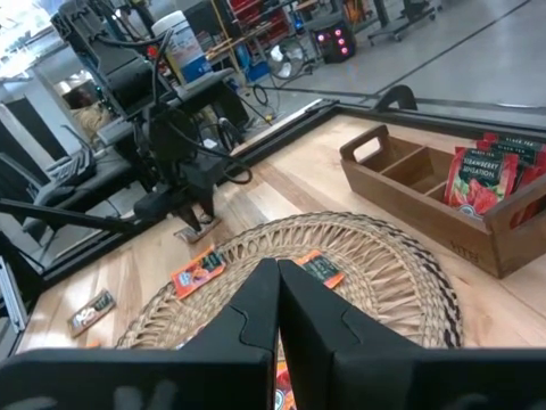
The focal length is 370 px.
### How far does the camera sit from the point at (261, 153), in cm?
About 77.0 centimetres.

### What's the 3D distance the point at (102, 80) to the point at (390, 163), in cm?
Straight line: 41.1 centimetres.

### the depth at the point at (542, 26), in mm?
Depth: 3009 millimetres.

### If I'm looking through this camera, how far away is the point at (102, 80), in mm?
493 millimetres from the camera.

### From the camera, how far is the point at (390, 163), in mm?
About 514 millimetres from the camera.

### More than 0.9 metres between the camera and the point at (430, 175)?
no

